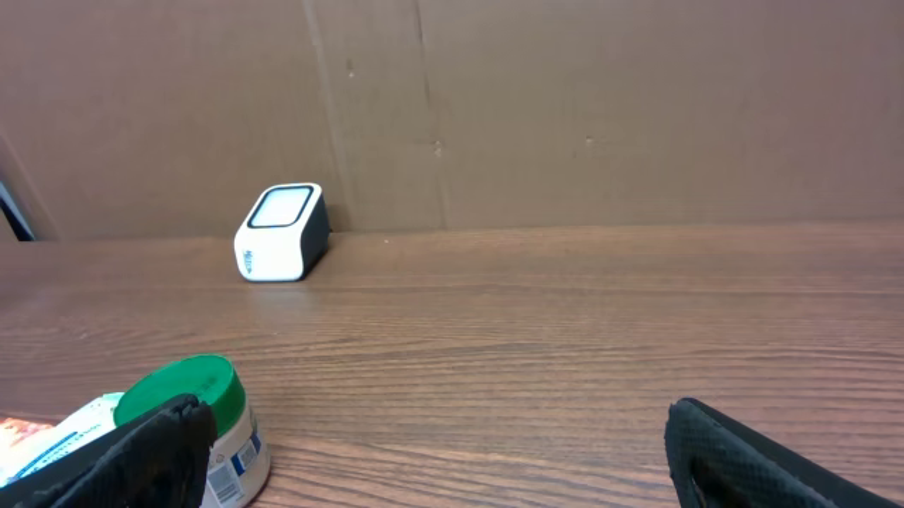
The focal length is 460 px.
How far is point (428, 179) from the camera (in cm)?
63.4
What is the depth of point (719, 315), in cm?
40.8
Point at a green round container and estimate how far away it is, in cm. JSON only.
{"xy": [202, 376], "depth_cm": 27.6}
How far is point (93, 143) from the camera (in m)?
0.737
